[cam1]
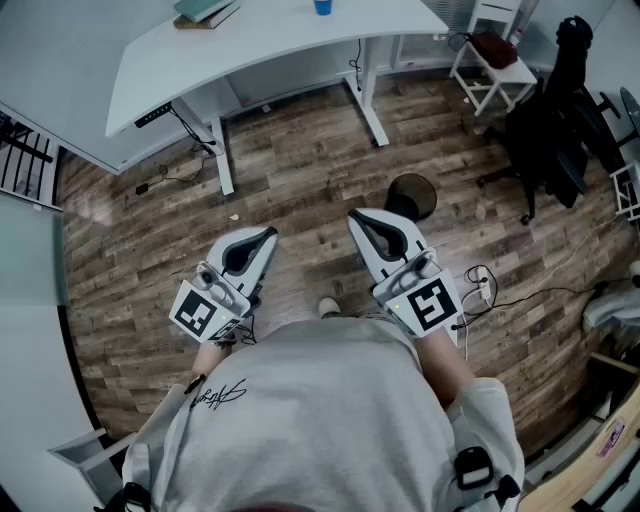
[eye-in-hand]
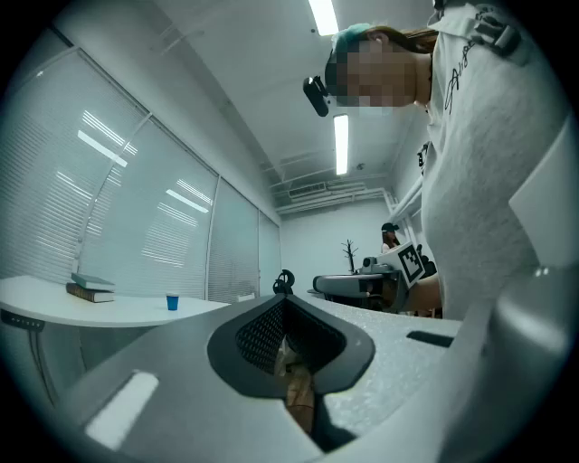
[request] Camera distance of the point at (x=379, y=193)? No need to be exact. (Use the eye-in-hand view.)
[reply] about 3.0 m
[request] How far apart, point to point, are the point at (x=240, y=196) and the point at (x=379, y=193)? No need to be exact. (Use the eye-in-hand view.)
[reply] about 3.2 m
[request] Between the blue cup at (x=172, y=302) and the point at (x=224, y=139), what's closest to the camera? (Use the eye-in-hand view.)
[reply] the blue cup at (x=172, y=302)
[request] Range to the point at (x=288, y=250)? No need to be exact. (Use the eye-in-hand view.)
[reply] about 3.4 m
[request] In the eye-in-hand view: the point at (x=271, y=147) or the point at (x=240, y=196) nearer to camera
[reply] the point at (x=240, y=196)
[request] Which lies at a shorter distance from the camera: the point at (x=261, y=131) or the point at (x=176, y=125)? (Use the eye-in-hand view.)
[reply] the point at (x=176, y=125)
